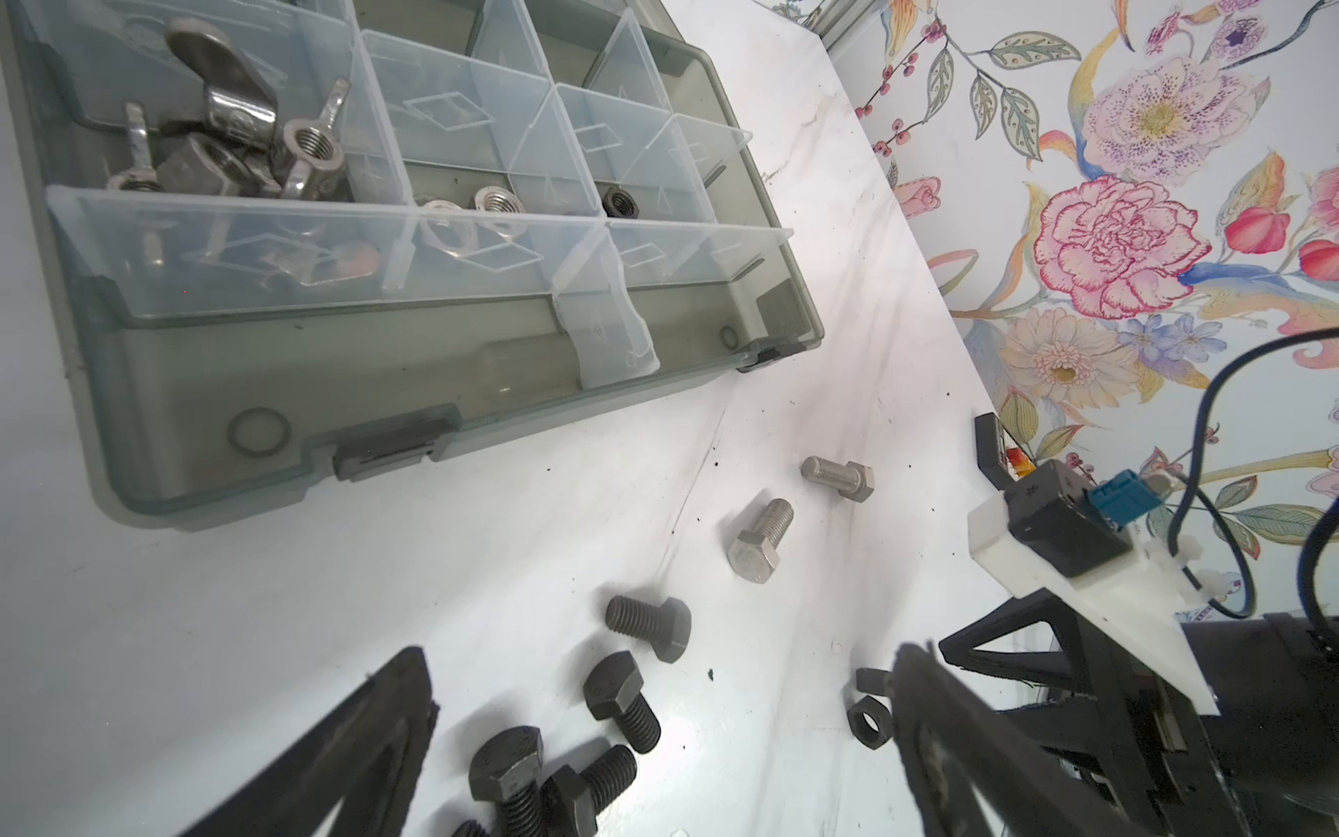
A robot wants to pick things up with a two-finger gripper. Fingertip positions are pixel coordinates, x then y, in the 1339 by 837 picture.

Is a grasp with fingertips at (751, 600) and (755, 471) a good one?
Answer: No

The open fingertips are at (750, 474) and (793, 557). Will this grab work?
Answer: Yes

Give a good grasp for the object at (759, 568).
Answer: [[712, 493], [792, 567]]

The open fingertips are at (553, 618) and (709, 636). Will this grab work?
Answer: Yes

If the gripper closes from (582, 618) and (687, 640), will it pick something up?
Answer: Yes

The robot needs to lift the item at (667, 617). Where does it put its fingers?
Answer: [[588, 583], [687, 667]]

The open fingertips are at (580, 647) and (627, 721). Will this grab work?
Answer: Yes

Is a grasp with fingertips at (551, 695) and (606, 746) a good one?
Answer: No

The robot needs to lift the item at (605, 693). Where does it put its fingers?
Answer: [[579, 649], [628, 718]]

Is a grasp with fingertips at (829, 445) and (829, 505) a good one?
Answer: Yes

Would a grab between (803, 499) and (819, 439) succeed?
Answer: Yes

